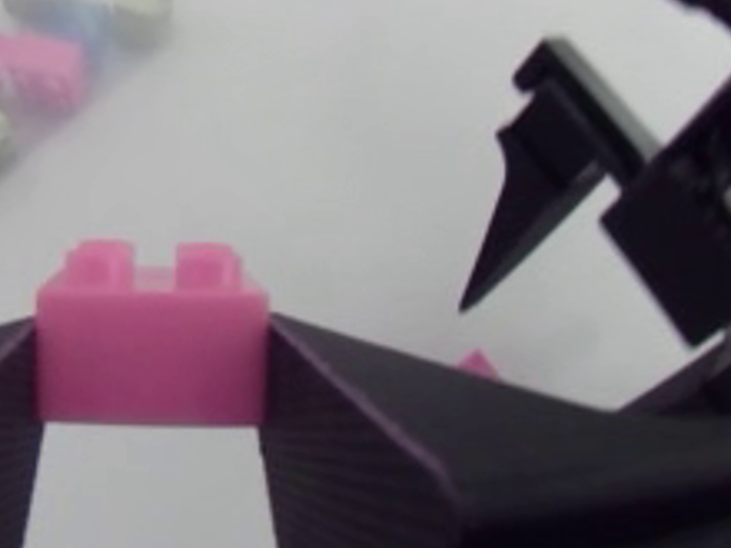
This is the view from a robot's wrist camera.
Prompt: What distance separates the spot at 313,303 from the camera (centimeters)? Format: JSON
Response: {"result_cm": 32.7}

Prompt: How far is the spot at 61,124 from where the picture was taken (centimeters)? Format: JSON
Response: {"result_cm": 33.2}

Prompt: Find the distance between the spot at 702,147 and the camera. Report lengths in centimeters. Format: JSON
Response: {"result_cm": 17.7}

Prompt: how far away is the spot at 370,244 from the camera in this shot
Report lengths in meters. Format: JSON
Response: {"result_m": 0.342}

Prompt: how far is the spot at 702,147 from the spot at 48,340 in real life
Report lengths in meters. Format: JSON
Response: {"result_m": 0.157}

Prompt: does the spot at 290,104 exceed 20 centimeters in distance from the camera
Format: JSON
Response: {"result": true}

